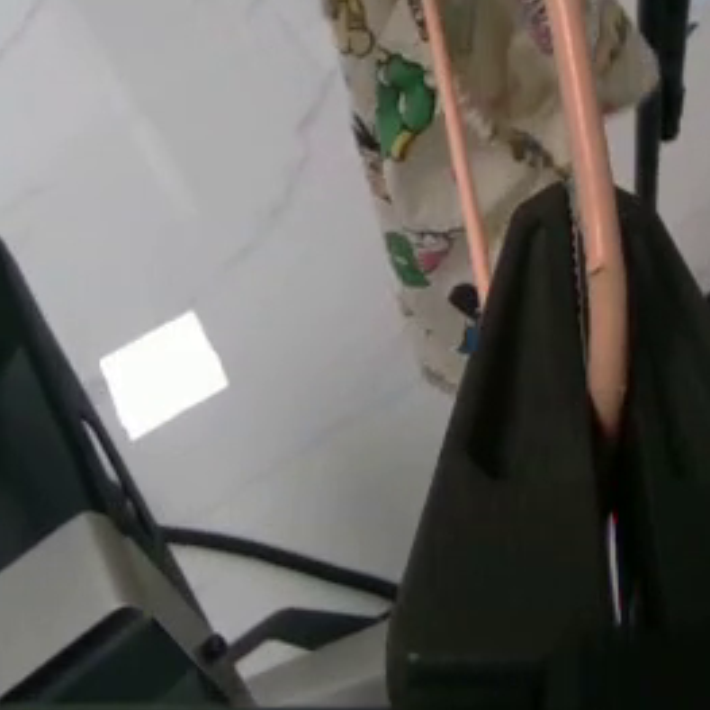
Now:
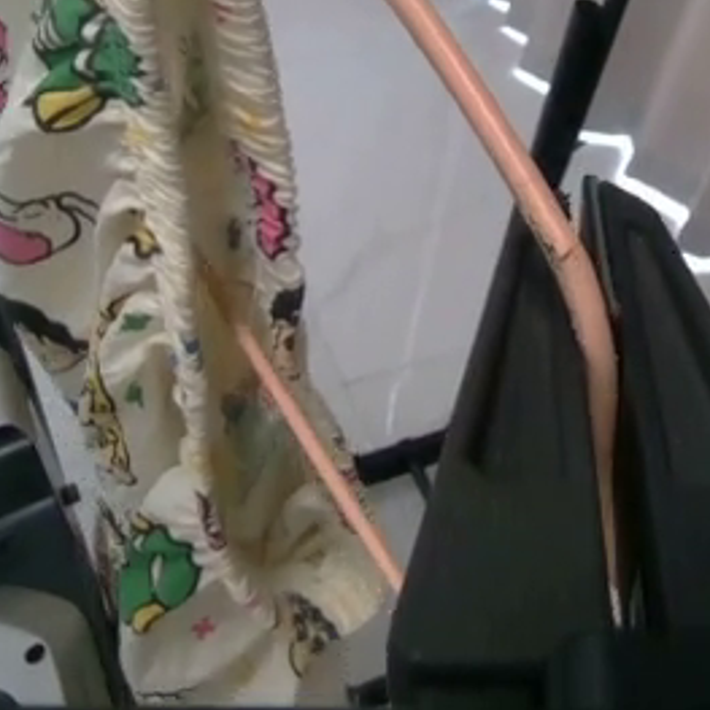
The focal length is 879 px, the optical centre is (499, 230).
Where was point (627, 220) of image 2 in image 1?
on the gripper
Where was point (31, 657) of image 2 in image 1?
out of view
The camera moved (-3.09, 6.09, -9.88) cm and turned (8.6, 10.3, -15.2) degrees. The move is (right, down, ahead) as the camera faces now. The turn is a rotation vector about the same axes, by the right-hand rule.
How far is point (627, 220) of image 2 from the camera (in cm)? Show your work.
Match in image 1: it moves with the camera, so can't triangulate
Depth ≈ 11.8 cm
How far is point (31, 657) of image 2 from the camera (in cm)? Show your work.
Match in image 1: out of view, so can't triangulate
Depth ≈ 34.8 cm
